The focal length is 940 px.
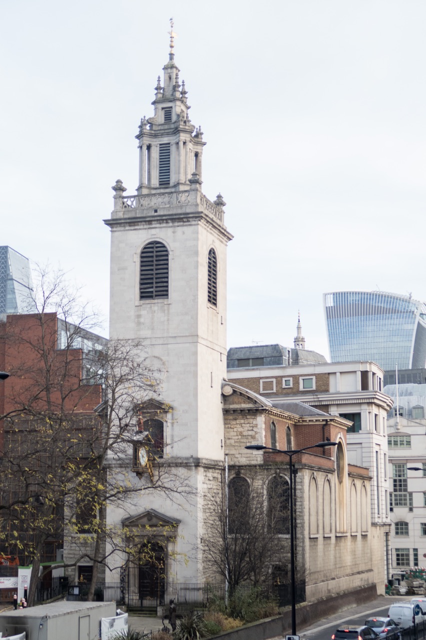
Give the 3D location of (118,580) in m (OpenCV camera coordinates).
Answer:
(-5.46, 15.06, 54.31)

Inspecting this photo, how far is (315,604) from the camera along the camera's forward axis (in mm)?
54500

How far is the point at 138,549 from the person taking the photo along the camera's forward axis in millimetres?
43719

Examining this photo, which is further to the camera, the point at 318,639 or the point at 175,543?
the point at 175,543

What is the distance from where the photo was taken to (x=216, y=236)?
198ft

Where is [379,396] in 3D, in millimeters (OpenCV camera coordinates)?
(14107, 6441, 79438)

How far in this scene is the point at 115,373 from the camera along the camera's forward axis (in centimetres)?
5119

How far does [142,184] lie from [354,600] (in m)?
31.8

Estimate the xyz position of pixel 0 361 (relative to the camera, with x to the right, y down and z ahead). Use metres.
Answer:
(-16.10, 3.15, 71.06)

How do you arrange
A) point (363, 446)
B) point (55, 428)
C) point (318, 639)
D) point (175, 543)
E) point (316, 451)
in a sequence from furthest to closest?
point (363, 446) > point (316, 451) > point (175, 543) > point (318, 639) > point (55, 428)

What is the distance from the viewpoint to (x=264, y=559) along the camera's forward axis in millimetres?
49875

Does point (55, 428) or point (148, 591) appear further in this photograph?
point (148, 591)

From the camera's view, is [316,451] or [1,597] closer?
[1,597]

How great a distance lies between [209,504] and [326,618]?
987 centimetres

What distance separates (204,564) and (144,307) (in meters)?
15.6

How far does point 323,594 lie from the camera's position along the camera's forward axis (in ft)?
191

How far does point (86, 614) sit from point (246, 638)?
11.3 meters

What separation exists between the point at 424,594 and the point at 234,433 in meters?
28.7

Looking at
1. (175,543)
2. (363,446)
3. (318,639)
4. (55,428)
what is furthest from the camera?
(363,446)

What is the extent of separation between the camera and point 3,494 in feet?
158

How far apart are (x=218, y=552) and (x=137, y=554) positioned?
11.9m

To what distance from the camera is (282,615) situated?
4603cm

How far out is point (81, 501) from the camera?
2002 inches
